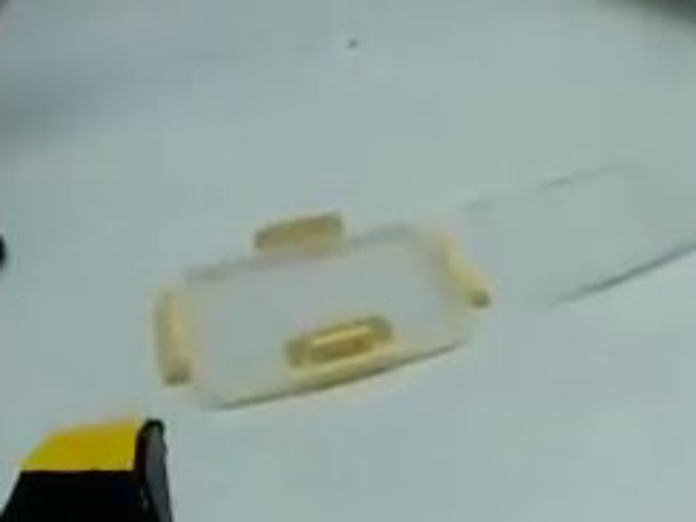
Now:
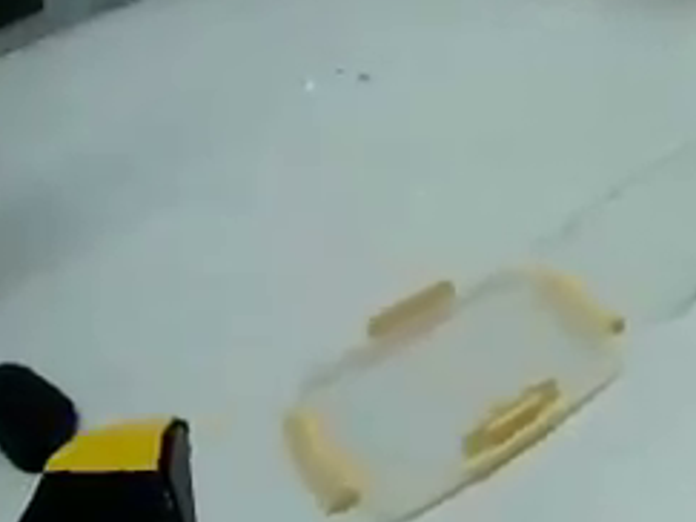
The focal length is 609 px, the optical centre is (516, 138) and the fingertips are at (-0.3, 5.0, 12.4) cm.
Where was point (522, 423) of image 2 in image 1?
[350, 350]
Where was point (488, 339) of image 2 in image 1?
[365, 279]
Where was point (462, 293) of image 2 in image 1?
[354, 234]
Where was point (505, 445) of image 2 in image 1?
[333, 367]
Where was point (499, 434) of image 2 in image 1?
[324, 353]
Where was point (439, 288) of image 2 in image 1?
[325, 220]
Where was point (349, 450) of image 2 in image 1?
[197, 334]
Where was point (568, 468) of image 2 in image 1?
[397, 405]
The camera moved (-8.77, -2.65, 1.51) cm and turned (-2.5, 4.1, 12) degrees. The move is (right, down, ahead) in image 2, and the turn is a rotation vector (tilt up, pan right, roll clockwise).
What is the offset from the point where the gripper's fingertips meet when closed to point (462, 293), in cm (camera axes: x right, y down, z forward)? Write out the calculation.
In image 1: (354, 234)
Lens distortion: small
With the camera's turn undone = (354, 234) rotated by (2.5, -4.1, -12) degrees = (329, 245)
Parallax in x = 329 − 462 = -133 px
Pixels from centre = 329 − 516 = -187 px
Depth = (focal length × move right − pixels from centre × move ahead) ÷ parallax = (609 × (-8.77) − (-187) × 1.51) ÷ (-133) = (-5340.93 − (-282.37)) ÷ (-133) = -5058.56 ÷ (-133) = 38.0 cm
Right of the camera ≈ -3.5 cm
Down from the camera ≈ 9.9 cm
Offset = (right, down, depth) − fingertips = (-3.5, 9.9, 38.0) − (-0.3, 5.0, 12.4) = (-3.2, 4.9, 25.6) cm
Is that point where the fingertips would close? no
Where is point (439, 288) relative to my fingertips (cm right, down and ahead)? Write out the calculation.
In image 1: (325, 220)
Lens distortion: small
With the camera's turn undone = (325, 220) rotated by (2.5, -4.1, -12) degrees = (297, 238)
Parallax in x = 297 − 439 = -142 px
Pixels from centre = 297 − 516 = -219 px
Depth = (focal length × move right − pixels from centre × move ahead) ÷ parallax = (609 × (-8.77) − (-219) × 1.51) ÷ (-142) = (-5340.93 − (-330.69)) ÷ (-142) = -5010.24 ÷ (-142) = 35.3 cm
Right of the camera ≈ -4.6 cm
Down from the camera ≈ 8.9 cm
Offset = (right, down, depth) − fingertips = (-4.6, 8.9, 35.3) − (-0.3, 5.0, 12.4) = (-4.3, 3.9, 22.9) cm
Is that point where the fingertips would close? no
